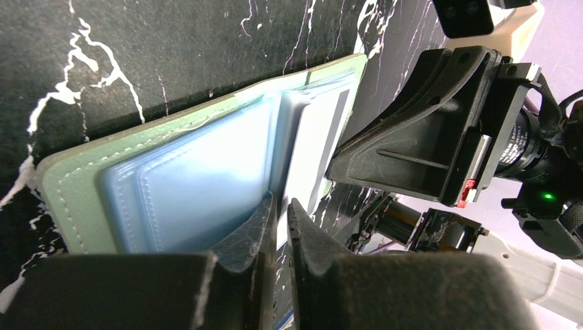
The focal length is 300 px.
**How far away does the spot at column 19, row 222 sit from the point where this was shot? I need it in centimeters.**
6.5 centimeters

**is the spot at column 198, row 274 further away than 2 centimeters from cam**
Yes

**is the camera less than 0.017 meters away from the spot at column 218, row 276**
No

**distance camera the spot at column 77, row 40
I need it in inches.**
2.4 inches

